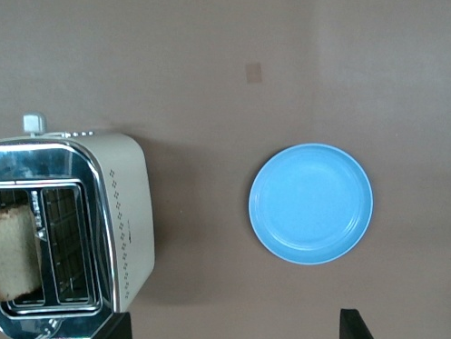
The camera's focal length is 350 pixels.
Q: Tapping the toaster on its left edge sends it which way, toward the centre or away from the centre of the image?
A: toward the centre
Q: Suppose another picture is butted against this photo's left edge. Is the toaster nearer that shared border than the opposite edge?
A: yes
